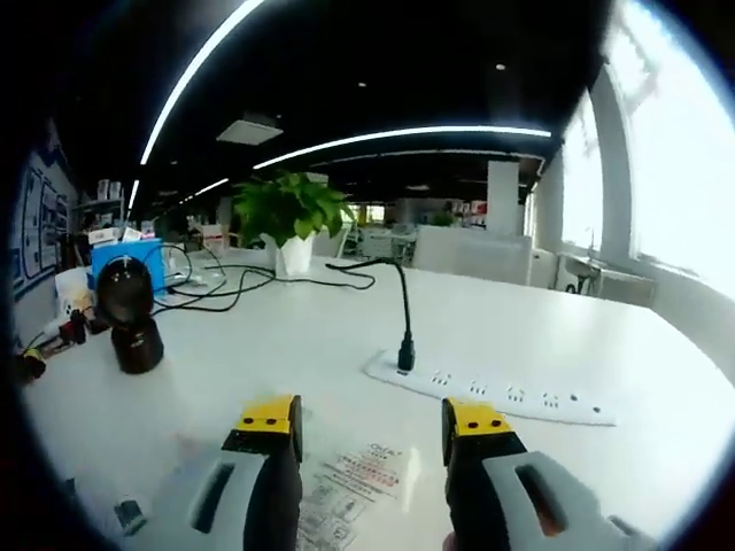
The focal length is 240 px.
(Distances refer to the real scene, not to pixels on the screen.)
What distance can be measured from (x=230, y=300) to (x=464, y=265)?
0.737 meters

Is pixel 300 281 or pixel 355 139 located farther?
pixel 355 139

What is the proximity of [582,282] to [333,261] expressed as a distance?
198.9 cm

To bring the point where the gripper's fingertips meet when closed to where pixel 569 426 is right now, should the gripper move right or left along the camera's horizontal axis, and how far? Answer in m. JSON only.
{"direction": "right", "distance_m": 0.161}

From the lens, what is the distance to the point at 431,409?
19.7 centimetres

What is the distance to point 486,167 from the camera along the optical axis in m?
4.703

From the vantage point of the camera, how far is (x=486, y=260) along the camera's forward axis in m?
0.802

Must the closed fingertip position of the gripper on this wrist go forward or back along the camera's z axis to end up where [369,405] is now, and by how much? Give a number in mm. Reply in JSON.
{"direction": "forward", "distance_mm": 74}

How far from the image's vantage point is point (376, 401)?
0.680 feet

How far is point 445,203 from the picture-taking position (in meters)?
5.238

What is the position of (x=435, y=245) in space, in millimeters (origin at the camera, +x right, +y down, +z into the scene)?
(201, -144, 899)

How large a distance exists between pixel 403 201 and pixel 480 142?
228.1 cm

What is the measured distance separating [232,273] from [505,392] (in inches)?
30.97

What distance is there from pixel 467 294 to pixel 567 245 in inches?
124.58

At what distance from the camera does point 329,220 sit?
0.654 metres

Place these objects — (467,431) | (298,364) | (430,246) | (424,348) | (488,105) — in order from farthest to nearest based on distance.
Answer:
(488,105) → (430,246) → (424,348) → (298,364) → (467,431)

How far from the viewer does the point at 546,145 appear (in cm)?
305.8

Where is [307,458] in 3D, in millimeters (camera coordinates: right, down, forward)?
(-54, 126, 136)

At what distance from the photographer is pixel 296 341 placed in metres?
0.309

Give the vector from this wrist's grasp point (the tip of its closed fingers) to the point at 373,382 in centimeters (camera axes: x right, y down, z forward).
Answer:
(-2.0, 4.7, 10.7)

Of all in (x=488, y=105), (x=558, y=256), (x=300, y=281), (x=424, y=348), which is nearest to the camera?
(x=424, y=348)

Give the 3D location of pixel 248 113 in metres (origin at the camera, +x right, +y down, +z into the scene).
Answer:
(-1.973, -2.509, 2.519)

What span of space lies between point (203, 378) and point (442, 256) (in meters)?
0.825

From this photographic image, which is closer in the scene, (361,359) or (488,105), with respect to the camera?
(361,359)

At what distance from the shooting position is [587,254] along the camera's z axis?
1.819m

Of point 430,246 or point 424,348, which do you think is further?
point 430,246

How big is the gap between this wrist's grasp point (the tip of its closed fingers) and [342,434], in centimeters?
8.5
